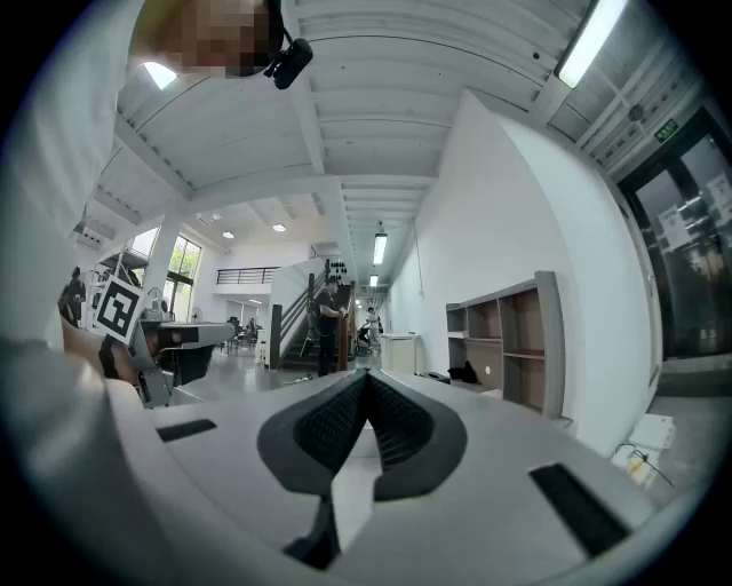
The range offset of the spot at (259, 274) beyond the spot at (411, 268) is 5 ft.
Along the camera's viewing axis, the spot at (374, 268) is 15 ft out.
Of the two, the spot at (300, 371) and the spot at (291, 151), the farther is the spot at (300, 371).
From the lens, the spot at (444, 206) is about 5 ft away.
